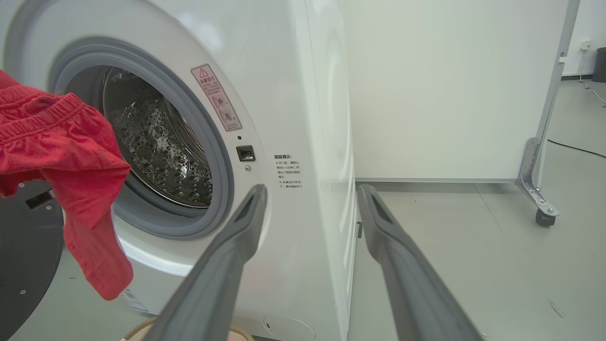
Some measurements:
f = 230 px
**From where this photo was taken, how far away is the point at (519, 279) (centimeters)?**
approx. 58.9 cm

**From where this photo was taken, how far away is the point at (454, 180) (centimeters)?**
approx. 89.7 cm

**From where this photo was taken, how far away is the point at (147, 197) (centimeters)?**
approx. 51.1 cm

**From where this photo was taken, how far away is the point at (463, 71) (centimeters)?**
approx. 71.5 cm

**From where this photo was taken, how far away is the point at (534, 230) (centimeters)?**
approx. 71.3 cm

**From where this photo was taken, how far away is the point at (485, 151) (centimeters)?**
approx. 81.6 cm

